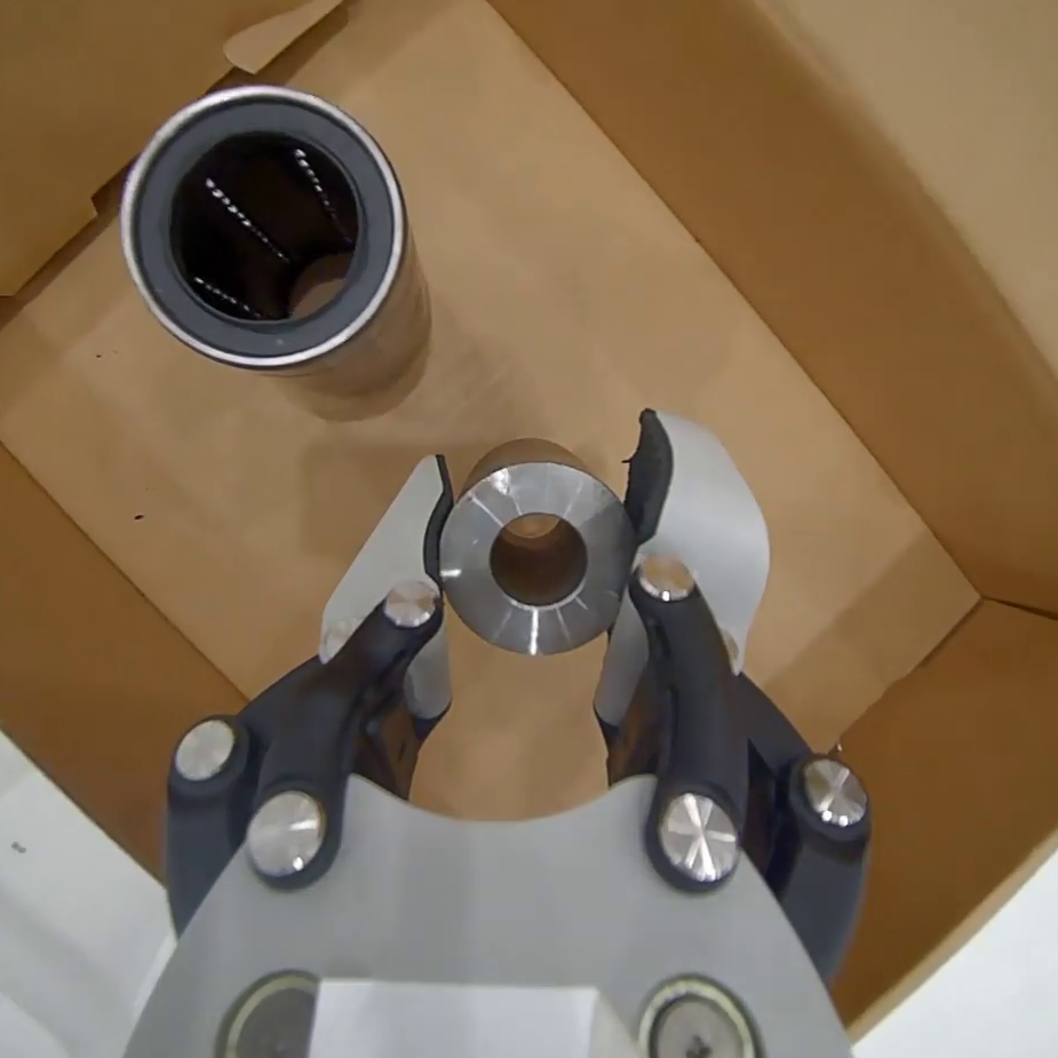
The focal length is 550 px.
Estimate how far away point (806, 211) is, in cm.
12.1
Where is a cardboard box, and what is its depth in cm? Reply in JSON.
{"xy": [116, 530], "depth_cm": 16.0}
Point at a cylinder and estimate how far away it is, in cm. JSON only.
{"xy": [268, 244], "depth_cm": 13.1}
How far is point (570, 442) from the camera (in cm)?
16.6
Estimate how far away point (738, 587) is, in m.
0.091
